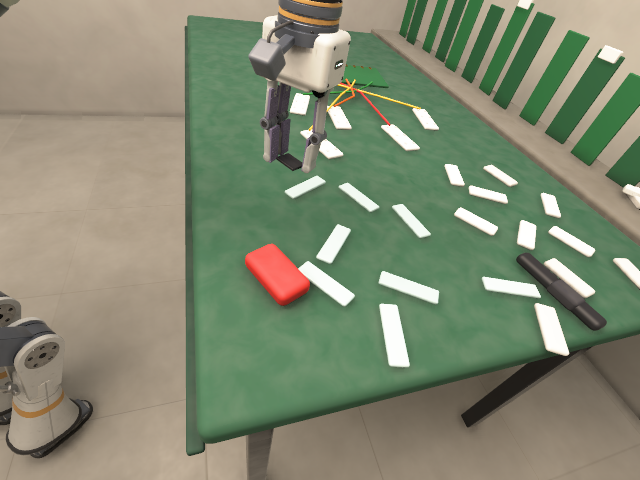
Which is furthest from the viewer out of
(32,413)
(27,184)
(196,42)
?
(27,184)

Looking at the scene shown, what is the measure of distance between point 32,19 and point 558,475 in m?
3.14

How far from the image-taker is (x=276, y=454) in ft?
3.32

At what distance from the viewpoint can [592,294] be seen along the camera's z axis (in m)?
0.57

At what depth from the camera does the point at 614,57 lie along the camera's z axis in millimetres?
876

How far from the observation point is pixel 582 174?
0.91 m

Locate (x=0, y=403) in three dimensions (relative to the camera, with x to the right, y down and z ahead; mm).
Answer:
(-853, 437, 890)

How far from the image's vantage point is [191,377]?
427mm

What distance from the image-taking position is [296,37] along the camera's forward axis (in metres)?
0.32

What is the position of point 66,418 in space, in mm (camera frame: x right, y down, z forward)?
(-682, 480, 897)

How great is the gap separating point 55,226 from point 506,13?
7.789 feet

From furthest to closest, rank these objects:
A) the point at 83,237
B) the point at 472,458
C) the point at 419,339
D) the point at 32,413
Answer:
the point at 83,237 > the point at 472,458 > the point at 32,413 > the point at 419,339

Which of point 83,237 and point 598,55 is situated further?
point 83,237

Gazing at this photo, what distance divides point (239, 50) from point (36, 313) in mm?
1210

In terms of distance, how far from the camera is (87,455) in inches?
37.12

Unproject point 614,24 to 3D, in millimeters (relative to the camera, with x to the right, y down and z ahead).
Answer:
(1082, -792, 1225)

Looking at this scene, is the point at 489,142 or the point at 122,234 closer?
the point at 489,142

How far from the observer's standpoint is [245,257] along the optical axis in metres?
0.52

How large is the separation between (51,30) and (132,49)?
0.40 metres

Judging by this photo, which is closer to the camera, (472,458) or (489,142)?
(489,142)

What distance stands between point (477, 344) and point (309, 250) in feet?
0.94

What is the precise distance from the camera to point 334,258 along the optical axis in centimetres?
54.4

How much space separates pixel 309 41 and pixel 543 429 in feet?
4.79
